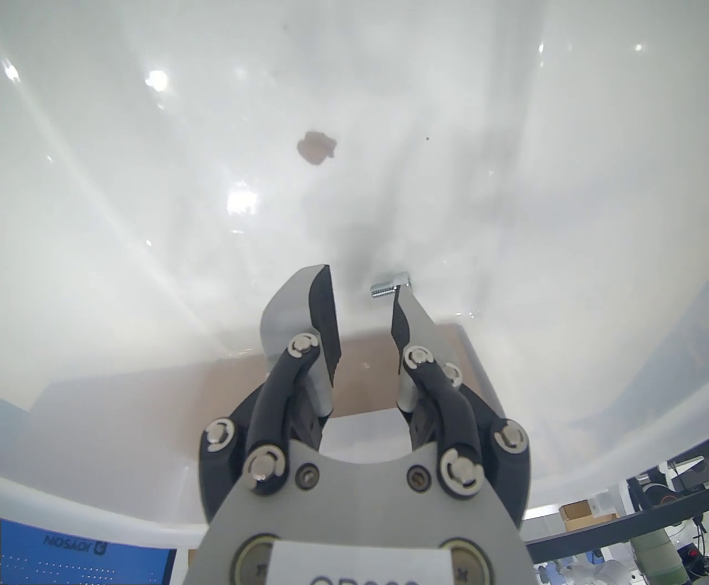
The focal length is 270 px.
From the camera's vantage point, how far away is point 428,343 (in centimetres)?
10.2

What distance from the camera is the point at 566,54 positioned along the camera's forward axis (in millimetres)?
84

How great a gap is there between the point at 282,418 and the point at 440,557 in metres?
0.045

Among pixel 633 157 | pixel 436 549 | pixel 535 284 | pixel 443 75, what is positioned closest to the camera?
pixel 436 549

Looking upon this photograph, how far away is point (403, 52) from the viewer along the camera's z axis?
81 mm

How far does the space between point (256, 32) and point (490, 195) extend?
0.352ft

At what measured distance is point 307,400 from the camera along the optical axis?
3.50 inches

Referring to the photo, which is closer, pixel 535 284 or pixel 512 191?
pixel 512 191

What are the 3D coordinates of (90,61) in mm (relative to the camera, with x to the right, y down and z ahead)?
(-81, -73, 72)

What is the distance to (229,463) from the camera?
0.214 ft

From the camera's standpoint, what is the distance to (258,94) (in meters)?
0.085

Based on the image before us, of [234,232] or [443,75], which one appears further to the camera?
[234,232]

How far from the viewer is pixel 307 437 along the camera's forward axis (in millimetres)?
81

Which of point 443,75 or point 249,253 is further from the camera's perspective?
point 249,253

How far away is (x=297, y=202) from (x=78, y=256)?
0.105 m

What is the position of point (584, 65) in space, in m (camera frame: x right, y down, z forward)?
(0.086, -0.085, 0.087)

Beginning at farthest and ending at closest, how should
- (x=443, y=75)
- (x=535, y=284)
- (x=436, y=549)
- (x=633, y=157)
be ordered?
(x=535, y=284) → (x=633, y=157) → (x=443, y=75) → (x=436, y=549)

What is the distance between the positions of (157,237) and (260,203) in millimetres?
50

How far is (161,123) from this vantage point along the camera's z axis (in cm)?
8.7

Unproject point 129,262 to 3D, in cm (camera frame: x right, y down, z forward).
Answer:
(-10.5, -1.5, 12.0)

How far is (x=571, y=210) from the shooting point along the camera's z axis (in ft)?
0.427

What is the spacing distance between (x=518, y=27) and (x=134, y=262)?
0.178m

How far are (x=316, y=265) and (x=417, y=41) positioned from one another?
93 mm
